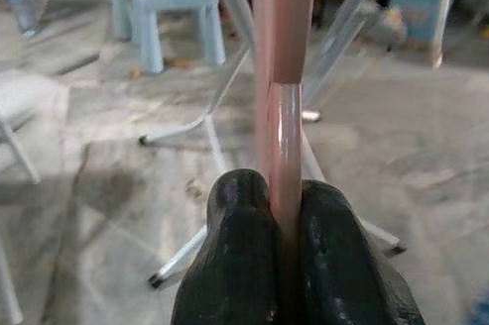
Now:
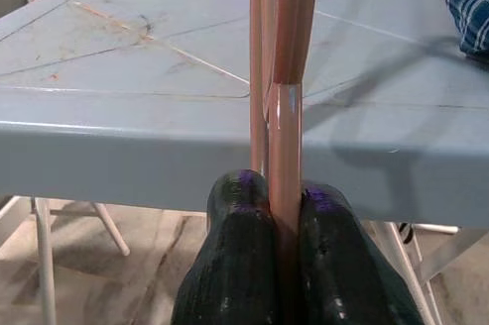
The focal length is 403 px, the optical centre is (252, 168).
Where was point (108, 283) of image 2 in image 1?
[26, 209]
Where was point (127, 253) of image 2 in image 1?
[37, 181]
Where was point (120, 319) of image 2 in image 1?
[49, 233]
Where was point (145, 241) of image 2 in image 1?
[53, 169]
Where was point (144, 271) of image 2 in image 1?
[60, 193]
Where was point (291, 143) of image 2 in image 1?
moved
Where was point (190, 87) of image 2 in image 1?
out of view
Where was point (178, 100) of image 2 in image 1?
out of view
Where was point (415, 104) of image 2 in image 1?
out of view
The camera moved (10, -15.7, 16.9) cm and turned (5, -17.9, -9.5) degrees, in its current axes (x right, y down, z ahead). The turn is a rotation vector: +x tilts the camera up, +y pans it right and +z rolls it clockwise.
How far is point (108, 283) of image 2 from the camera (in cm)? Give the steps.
Same point in image 1: (26, 209)
Lens distortion: small
Without the rotation = (26, 209) rotated by (-5, 17.9, 9.5) degrees = (163, 214)
Disparity in y = 214 - 283 = -69 px
Pixels from centre = 214 - 168 = 46 px
Depth = (focal length * move down - pixels from centre * move ahead) / disparity = (403 * (-15.7) - 46 * 16.9) / (-69) = (-6327.1 - 777.4) / (-69) = -7104.5 / (-69) = 103.0 cm
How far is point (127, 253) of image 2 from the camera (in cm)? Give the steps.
Same point in image 1: (37, 181)
Lens distortion: small
Without the rotation = (37, 181) rotated by (-5, 17.9, 9.5) degrees = (177, 191)
Disparity in y = 191 - 253 = -62 px
Pixels from centre = 191 - 168 = 23 px
Depth = (focal length * move down - pixels from centre * move ahead) / disparity = (403 * (-15.7) - 23 * 16.9) / (-62) = (-6327.1 - 388.7) / (-62) = -6715.8 / (-62) = 108.3 cm
